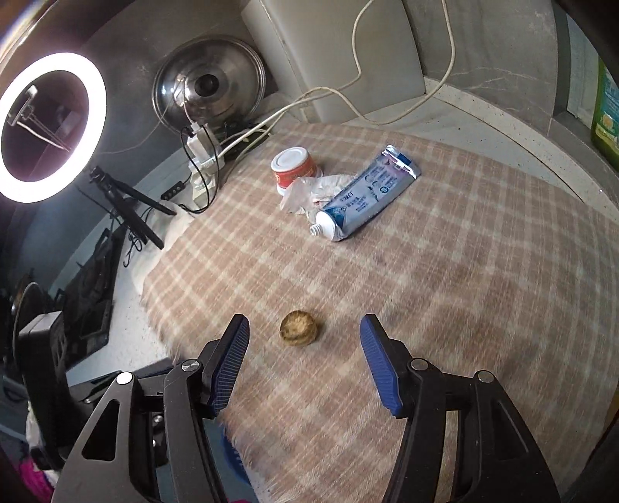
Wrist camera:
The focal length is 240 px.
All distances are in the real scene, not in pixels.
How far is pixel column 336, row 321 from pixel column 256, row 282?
approximately 106 mm
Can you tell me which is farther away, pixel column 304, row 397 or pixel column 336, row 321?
pixel column 336, row 321
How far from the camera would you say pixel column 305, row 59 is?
approximately 307 mm
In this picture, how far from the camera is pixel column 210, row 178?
approximately 399 mm
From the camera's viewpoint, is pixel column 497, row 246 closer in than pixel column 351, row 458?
no
